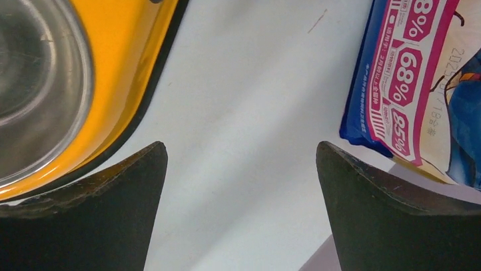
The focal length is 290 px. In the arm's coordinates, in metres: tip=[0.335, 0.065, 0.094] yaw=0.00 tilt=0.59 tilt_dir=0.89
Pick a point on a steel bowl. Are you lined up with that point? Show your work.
Steel bowl: pixel (25, 67)
Where the gripper would land: (196, 89)
Error right in the picture: about -0.104 m
Error up in the picture: about 0.033 m
Picture right, in the arm's axes = (cos(yaw), sin(yaw)) = (cos(0.00), sin(0.00)) = (1.000, 0.000)
Picture up, in the arm's axes = (-sin(yaw), cos(yaw)) = (0.000, 1.000)
Move = error right * picture right + error up * picture up = -0.104 * (1.000, 0.000) + 0.033 * (0.000, 1.000) = (-0.104, 0.033) m
New position = tip + move = (0.335, 0.065) + (-0.104, 0.033) = (0.231, 0.098) m
Distance to move = sqrt((-0.104)^2 + 0.033^2) = 0.109 m
Lined up (within 0.02 m)? 0.109 >= 0.02, so no
